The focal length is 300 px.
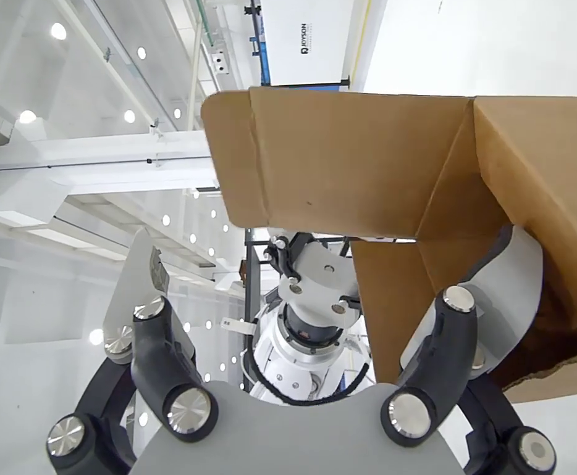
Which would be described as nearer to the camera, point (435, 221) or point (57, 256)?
point (435, 221)

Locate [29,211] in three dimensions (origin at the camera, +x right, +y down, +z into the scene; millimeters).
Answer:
(-2725, -272, 3208)

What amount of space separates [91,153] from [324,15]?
9.837ft

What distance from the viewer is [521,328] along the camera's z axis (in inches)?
2.92

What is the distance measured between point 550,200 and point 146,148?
13.672 feet

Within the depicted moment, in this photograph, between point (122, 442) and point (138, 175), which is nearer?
point (122, 442)

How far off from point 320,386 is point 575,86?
1.061 feet

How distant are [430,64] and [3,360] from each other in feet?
15.18

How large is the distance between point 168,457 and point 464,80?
28.8 centimetres

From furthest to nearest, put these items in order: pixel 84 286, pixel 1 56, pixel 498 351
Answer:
pixel 84 286
pixel 1 56
pixel 498 351

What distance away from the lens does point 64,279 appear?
4.06m

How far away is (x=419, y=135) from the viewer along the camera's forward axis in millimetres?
120

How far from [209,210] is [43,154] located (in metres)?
3.14

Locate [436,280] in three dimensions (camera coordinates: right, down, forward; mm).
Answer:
(71, 22, 142)

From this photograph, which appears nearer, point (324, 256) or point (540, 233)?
point (540, 233)

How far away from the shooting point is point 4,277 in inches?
133.87

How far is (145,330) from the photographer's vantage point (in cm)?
8.4

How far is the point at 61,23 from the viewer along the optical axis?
3.45m

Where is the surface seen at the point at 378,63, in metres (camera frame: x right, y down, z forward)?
(0.142, -0.284, 0.445)

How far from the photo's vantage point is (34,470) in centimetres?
342.2

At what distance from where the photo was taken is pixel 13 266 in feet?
11.53

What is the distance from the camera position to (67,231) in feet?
12.26

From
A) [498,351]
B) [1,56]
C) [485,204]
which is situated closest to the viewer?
[498,351]
